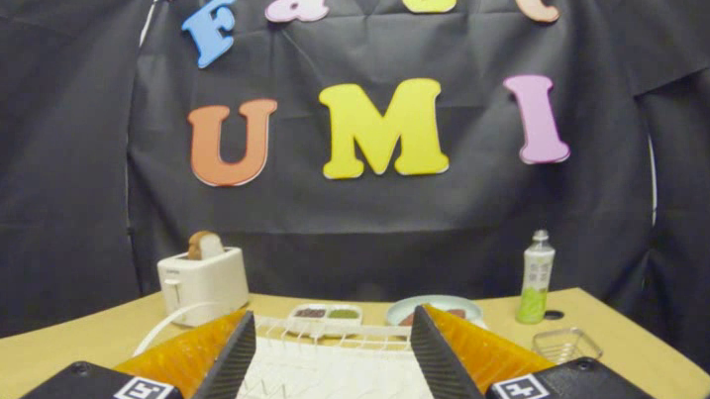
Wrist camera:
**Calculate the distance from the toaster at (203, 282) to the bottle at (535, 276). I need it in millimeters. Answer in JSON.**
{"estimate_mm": 633}

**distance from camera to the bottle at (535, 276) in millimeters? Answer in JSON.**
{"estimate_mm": 521}

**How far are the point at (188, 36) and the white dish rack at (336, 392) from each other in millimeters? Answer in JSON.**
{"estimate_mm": 1338}

